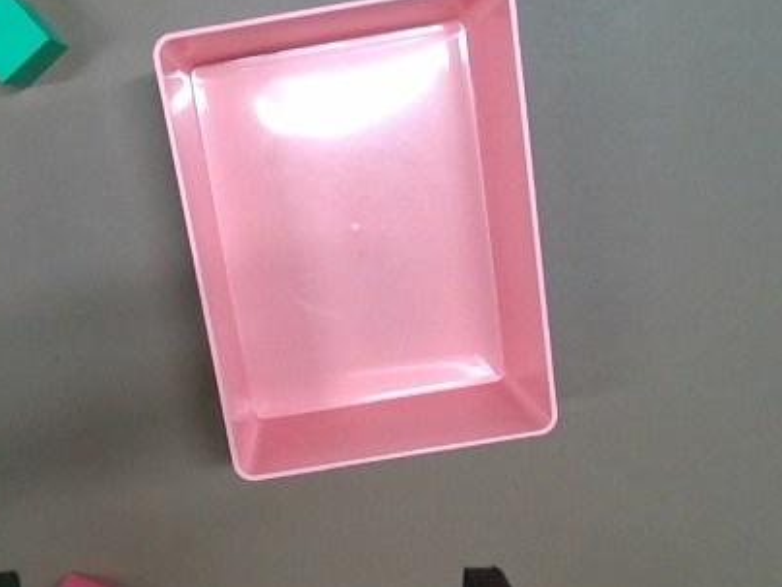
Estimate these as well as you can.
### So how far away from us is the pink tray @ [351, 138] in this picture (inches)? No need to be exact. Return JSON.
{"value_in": 24}

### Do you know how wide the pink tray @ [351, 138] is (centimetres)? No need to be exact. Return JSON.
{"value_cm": 25}

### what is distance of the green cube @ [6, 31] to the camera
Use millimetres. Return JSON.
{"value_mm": 535}

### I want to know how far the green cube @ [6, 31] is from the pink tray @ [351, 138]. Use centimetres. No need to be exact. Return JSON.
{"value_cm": 27}

